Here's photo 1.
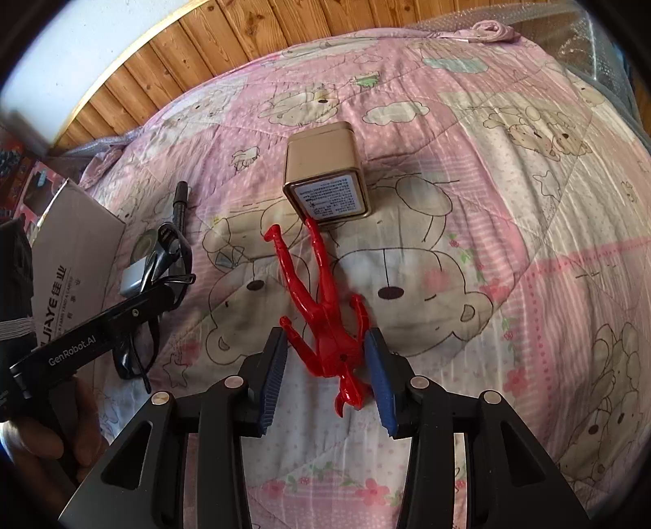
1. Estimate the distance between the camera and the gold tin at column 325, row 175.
Roughly 13 centimetres.
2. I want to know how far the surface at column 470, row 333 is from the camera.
12 centimetres, roughly.
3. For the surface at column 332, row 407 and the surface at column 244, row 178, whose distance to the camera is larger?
The surface at column 244, row 178 is further.
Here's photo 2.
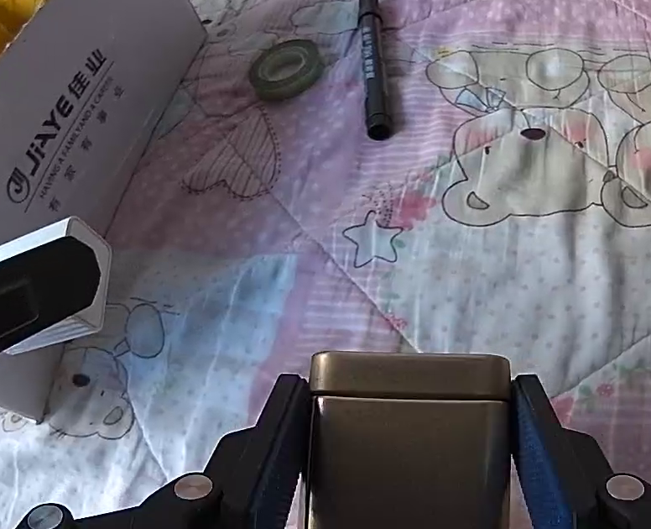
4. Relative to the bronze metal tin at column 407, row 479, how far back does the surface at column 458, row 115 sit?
15 centimetres behind.
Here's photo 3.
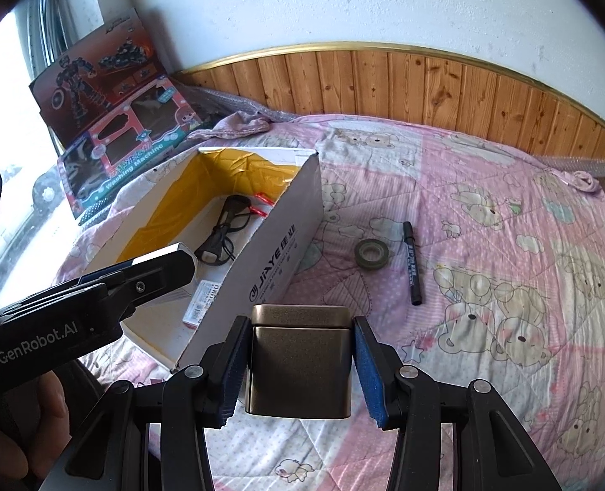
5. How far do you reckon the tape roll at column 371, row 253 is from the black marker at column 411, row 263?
I get 6 centimetres.
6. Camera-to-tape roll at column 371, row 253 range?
About 35 centimetres from the camera.
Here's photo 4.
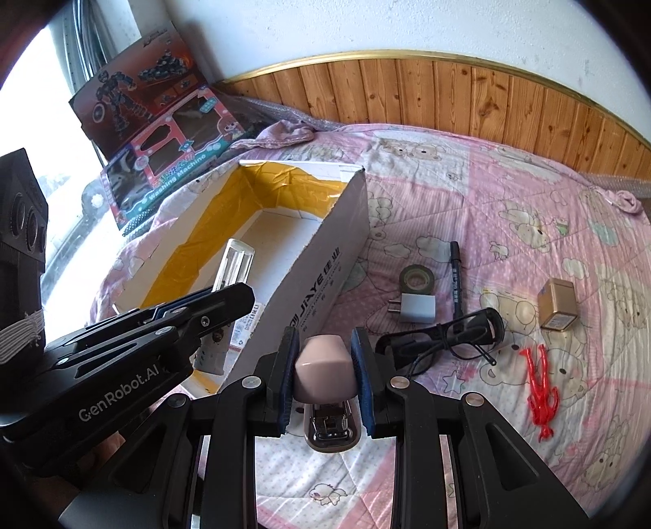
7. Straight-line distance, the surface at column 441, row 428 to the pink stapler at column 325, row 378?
Roughly 5 centimetres in a straight line.
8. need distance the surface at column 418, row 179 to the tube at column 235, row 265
Straight line: 41 centimetres.
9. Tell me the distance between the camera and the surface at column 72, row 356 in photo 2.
Somewhere near 26 centimetres.
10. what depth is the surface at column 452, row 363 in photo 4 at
About 24 centimetres.
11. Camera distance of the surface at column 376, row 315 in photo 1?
It's 14 centimetres away.
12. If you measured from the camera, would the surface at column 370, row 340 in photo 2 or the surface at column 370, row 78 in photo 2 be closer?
The surface at column 370, row 340 in photo 2, I think.
